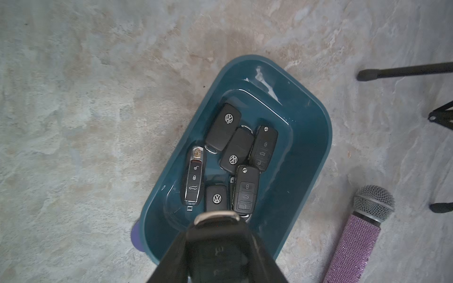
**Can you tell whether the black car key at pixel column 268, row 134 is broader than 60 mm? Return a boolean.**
False

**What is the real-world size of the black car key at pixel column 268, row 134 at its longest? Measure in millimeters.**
I'd guess 57 mm.

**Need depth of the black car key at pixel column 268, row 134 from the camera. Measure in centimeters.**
22.5 cm or so.

